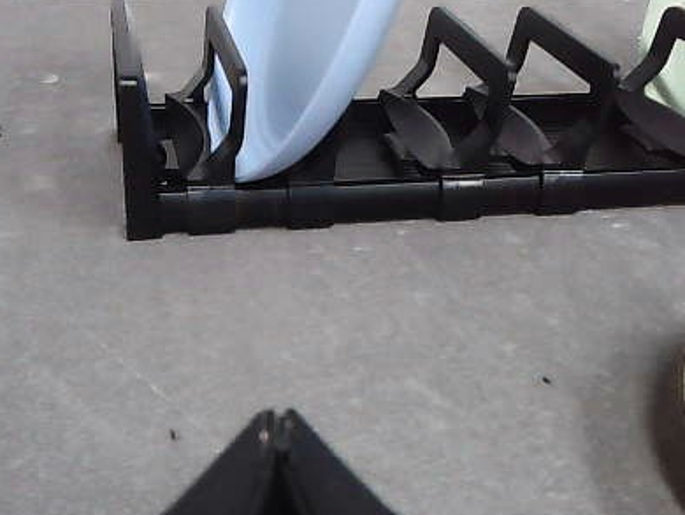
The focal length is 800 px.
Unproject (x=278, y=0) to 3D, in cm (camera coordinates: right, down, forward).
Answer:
(-3.6, -14.3, 44.6)

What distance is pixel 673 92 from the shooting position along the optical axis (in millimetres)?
532

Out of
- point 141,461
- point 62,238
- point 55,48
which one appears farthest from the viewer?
point 55,48

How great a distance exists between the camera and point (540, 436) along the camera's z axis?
0.973ft

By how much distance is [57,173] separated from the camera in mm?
418

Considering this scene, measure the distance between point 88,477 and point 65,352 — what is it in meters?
0.064

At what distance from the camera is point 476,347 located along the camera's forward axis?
0.336 meters

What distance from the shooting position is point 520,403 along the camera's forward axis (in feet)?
1.017

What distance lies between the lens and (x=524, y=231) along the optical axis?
41.8cm

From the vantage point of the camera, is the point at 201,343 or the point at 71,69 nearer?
the point at 201,343

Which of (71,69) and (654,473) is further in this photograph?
(71,69)

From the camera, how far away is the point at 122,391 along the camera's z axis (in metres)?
0.289

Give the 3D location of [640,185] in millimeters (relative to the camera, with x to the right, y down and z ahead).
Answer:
(159, -38, 446)

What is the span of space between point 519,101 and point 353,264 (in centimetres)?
20.4

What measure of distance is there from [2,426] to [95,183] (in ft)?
0.576

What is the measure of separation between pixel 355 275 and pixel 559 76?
1.066ft

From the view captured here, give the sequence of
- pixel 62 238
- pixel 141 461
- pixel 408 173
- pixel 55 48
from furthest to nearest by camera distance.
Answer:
pixel 55 48 → pixel 408 173 → pixel 62 238 → pixel 141 461

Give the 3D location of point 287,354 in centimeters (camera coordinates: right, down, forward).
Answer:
(-2.2, 3.9, 31.8)

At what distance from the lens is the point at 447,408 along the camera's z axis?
30.2 centimetres

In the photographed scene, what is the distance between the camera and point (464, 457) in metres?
0.283

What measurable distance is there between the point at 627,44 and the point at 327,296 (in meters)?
0.459

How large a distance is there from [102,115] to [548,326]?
0.962 ft

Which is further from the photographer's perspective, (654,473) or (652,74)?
(652,74)
